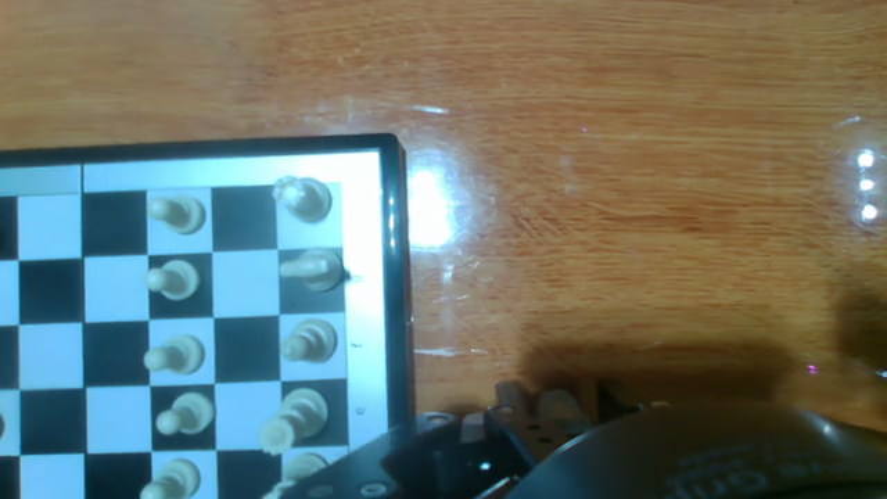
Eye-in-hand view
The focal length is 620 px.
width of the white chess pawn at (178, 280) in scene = 13 mm
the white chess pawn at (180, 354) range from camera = 213 mm
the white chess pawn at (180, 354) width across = 12 mm
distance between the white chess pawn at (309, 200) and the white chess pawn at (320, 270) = 26 mm
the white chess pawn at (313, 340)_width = 17 mm
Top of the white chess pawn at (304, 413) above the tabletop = 48 mm
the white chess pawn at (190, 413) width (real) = 17 mm
